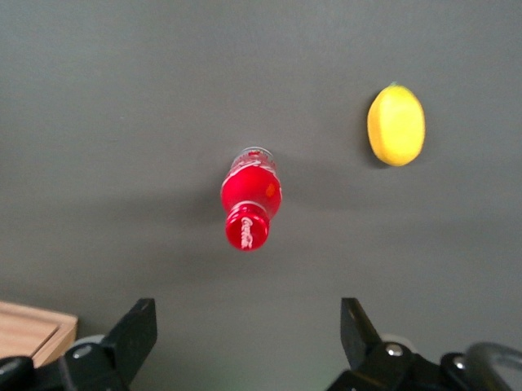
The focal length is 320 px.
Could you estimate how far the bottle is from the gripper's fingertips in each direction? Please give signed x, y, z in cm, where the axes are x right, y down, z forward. (0.0, -5.9, 6.3)
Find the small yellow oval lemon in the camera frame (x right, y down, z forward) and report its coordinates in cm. (13.2, -8.0, 31.4)
